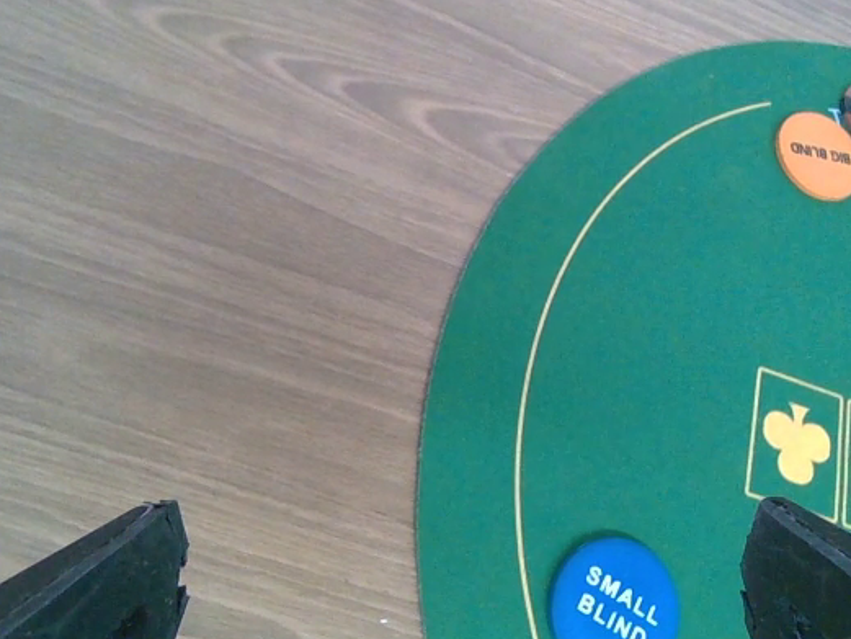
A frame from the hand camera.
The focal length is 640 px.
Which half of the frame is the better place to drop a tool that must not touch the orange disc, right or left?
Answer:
Left.
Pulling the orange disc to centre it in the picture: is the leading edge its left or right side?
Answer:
Left.
